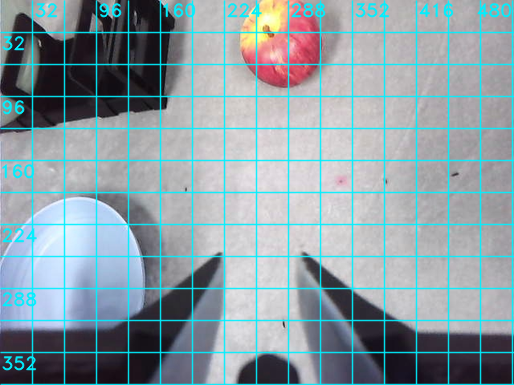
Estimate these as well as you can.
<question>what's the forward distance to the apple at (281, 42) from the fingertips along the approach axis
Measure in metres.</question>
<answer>0.222</answer>
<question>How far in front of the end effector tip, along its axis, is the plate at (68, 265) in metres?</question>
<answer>0.240</answer>
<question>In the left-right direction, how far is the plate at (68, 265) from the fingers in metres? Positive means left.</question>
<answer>0.220</answer>
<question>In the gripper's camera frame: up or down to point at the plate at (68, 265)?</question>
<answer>down</answer>
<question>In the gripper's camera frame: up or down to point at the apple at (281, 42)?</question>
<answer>up</answer>
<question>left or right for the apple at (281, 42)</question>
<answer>right</answer>
